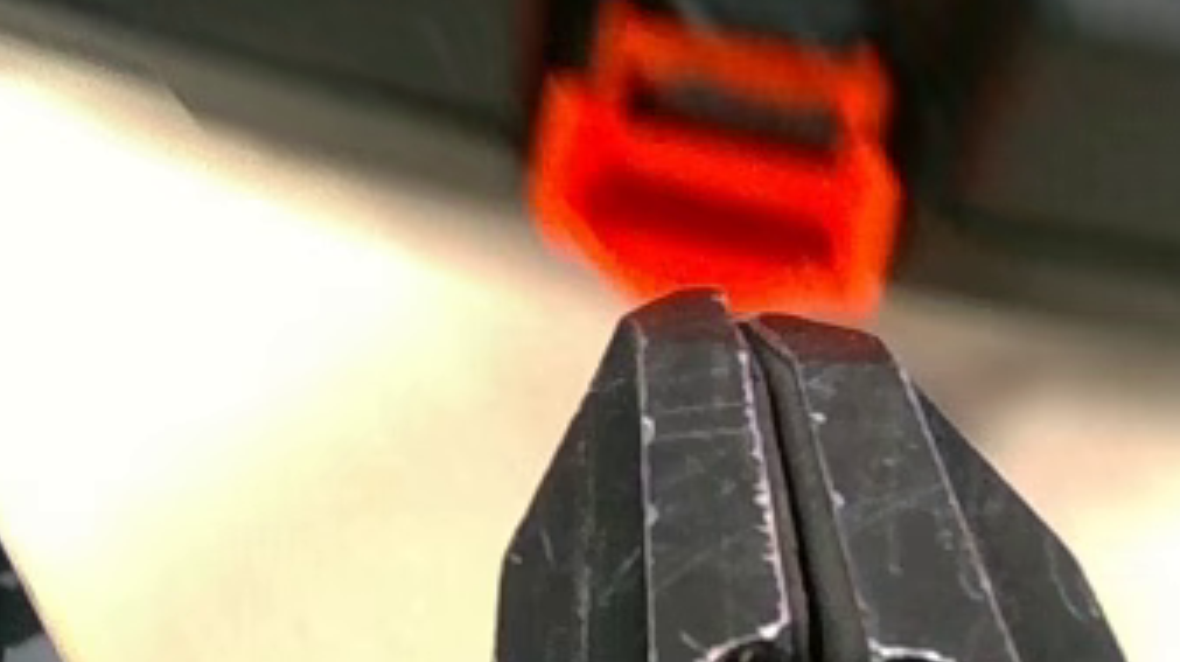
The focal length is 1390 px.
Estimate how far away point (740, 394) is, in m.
0.082
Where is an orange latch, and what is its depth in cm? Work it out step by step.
Position in the image: (712, 155)
Endpoints: (541, 129), (901, 202)
Size in the image = √((901 − 541)² + (202 − 129)²) = 367 px
Physical size ≈ 2.9 cm
Distance = focal length × physical size ÷ size in the image = 1390 × 2.9 ÷ 367 = 11.0 cm
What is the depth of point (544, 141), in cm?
12.0
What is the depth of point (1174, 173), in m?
0.105
